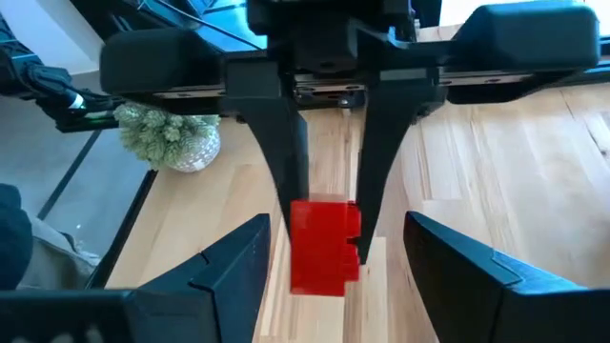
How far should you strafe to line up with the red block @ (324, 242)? Left: 0.5 cm
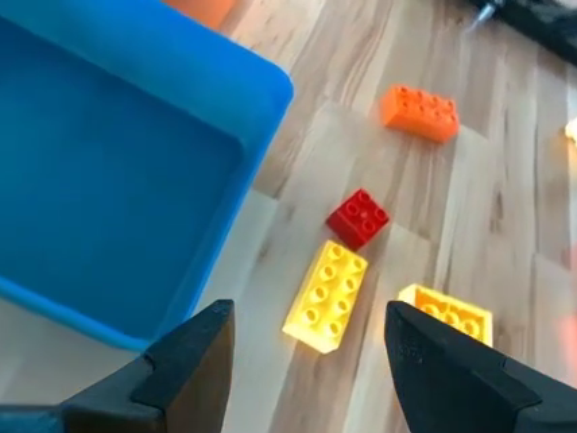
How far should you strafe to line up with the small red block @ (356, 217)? Right: 4.3 cm
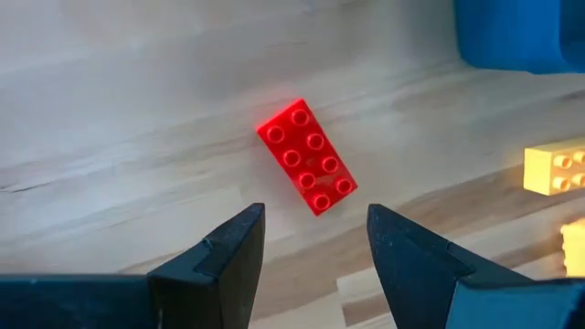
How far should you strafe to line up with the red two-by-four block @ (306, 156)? Left: 0.3 cm
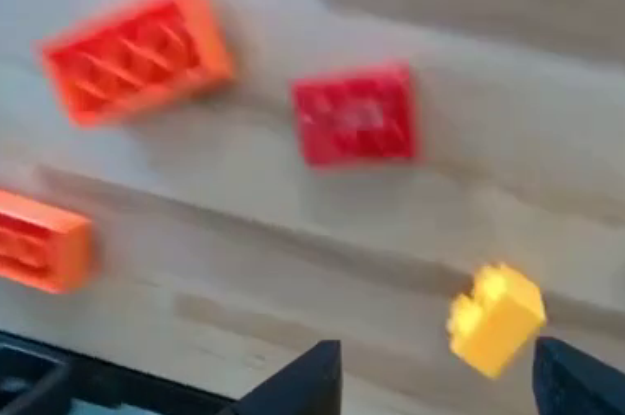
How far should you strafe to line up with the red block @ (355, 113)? Left: 2.4 cm
